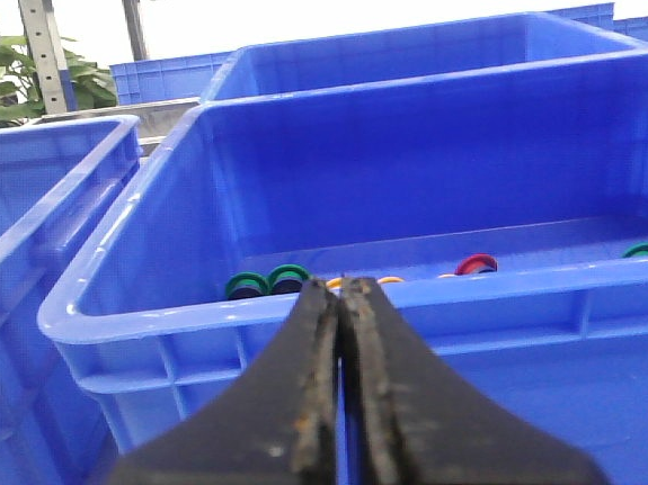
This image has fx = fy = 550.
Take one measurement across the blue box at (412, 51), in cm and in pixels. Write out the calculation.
Actual span ~ 43.5 cm
Edges: (215, 76), (600, 29)
Span in the image = sqrt((600 - 215)**2 + (76 - 29)**2) = 388 px
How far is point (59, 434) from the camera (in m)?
0.312
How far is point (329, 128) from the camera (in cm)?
50.3
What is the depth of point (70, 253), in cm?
33.1
